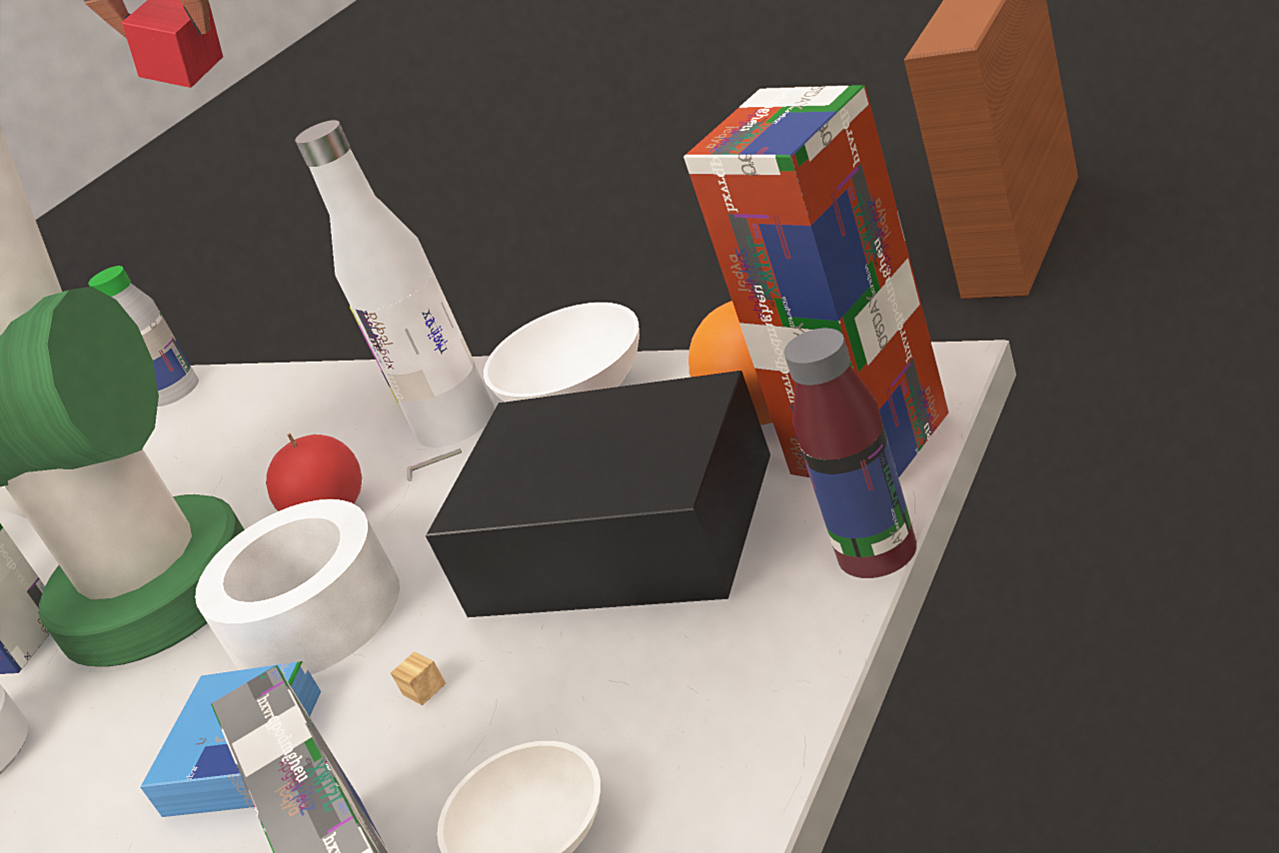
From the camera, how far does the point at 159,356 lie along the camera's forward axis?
3.988ft

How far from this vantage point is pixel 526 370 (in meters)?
1.05

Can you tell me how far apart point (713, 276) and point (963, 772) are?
126.2 cm

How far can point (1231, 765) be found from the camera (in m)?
1.42

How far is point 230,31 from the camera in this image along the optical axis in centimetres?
474.6

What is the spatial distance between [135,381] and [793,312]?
418mm

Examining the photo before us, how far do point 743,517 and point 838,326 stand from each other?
0.428 feet

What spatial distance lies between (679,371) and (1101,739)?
2.453 ft

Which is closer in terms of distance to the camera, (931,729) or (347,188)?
(347,188)

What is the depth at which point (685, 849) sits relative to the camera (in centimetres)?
66.3

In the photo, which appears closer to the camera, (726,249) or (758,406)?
(726,249)

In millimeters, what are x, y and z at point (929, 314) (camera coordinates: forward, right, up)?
(2263, 447, 173)

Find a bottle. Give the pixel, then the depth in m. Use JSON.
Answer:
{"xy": [397, 299], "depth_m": 0.967}

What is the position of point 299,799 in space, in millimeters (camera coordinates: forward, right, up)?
(624, -144, -158)

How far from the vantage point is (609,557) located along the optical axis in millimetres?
798

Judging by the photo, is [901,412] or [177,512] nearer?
[901,412]

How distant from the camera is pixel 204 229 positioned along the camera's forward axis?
12.105ft

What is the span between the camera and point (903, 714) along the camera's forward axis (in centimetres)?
161.0
